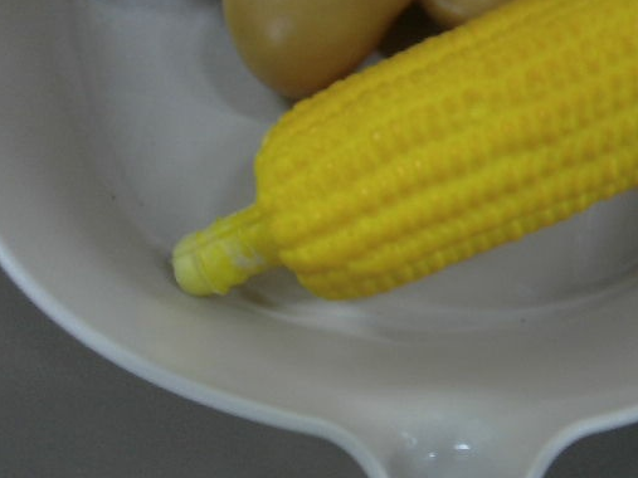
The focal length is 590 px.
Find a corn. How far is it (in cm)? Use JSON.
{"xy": [541, 108], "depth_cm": 13.2}
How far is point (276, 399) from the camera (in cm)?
12.6
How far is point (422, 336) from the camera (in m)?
0.178
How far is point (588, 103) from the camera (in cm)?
13.1
